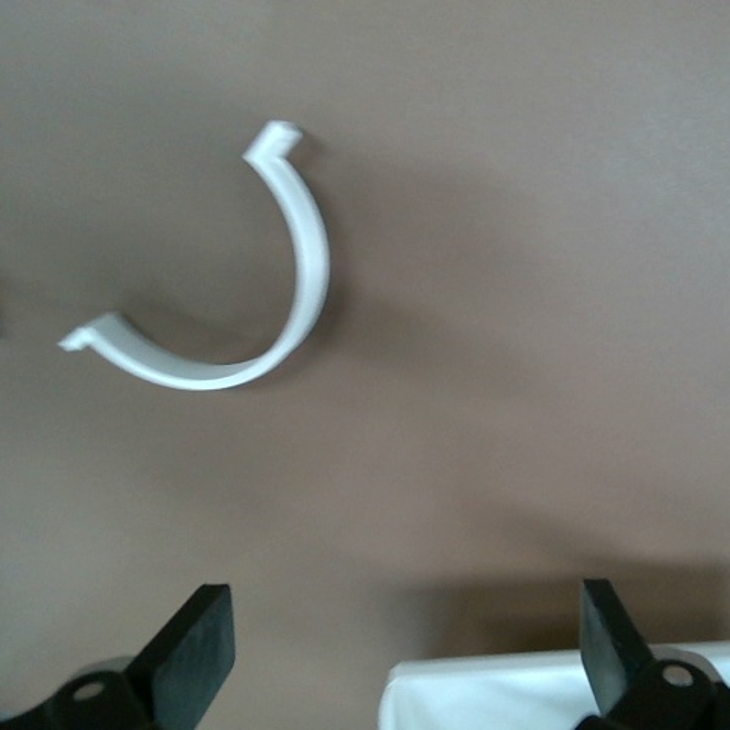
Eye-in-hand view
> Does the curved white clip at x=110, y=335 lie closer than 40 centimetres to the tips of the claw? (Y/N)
Y
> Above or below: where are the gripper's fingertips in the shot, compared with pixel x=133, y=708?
above
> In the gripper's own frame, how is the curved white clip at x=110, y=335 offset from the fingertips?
left 19.6 centimetres; up 6.7 centimetres; forward 20.1 centimetres
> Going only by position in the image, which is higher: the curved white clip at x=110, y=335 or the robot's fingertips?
the curved white clip at x=110, y=335
